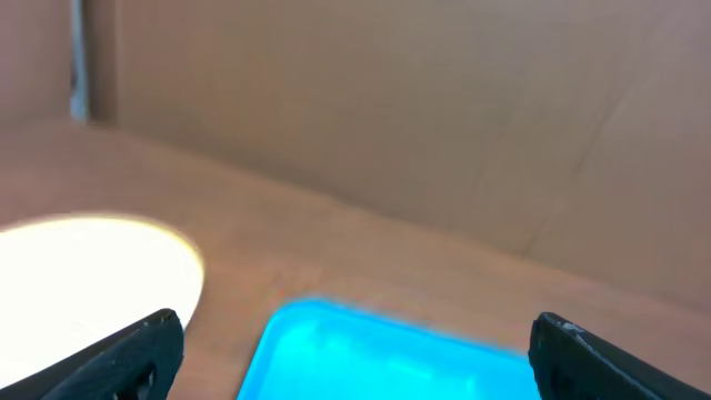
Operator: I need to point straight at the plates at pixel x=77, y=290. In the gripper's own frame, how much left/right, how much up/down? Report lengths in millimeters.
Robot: 241 mm to the left and 131 mm down.
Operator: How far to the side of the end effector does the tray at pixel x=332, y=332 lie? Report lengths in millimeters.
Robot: 24 mm to the left.
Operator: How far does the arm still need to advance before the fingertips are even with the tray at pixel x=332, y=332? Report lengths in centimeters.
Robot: ~18.5 cm.
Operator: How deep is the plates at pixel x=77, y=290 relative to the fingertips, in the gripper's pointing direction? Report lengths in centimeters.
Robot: ~17.0 cm.
